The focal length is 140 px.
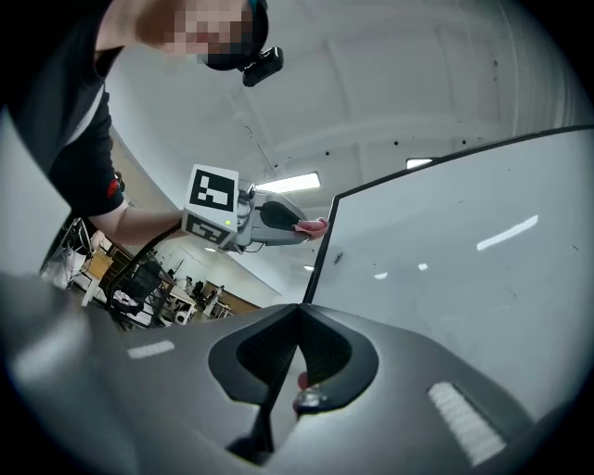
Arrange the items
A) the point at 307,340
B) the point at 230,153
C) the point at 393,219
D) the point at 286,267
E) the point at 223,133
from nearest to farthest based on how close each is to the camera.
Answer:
the point at 307,340, the point at 393,219, the point at 223,133, the point at 230,153, the point at 286,267

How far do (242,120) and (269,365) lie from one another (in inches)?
102.13

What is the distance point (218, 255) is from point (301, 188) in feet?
16.400

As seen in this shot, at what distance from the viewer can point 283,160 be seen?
219.6 cm

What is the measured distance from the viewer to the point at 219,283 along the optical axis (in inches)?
187.95

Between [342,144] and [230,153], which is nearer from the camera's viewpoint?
[342,144]

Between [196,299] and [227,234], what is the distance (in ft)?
21.092

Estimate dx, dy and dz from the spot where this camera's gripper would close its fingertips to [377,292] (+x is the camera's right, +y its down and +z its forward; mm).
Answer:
(113, 24, 65)

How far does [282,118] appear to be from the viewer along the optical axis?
66.29 inches

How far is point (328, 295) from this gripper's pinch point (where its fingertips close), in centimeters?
13.4

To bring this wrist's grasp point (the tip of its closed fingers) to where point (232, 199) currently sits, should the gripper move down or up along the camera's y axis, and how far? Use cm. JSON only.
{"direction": "up", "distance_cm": 10.0}

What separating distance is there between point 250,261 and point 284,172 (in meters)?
2.338

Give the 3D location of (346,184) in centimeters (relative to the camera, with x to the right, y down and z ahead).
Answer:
(76.1, -87.5, 216.6)

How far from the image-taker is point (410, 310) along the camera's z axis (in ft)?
0.422

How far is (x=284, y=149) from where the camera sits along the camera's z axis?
6.728 ft

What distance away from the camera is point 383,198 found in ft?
0.876

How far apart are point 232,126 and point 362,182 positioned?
228.1 centimetres

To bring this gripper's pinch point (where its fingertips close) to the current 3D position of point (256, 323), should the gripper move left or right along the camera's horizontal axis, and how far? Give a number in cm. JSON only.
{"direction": "left", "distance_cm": 1.9}

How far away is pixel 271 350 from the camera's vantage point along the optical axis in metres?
0.072

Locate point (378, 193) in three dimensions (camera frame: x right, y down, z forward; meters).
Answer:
(0.177, -0.099, 0.287)

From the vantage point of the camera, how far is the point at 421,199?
19.8 centimetres

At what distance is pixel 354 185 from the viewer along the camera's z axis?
2.131 m

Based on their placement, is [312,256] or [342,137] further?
[312,256]

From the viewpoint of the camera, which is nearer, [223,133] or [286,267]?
[223,133]

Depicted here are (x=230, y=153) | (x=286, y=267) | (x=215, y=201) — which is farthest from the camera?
(x=286, y=267)

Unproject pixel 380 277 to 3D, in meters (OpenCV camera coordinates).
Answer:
(0.115, 0.059, 0.180)

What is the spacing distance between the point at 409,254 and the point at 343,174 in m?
2.225
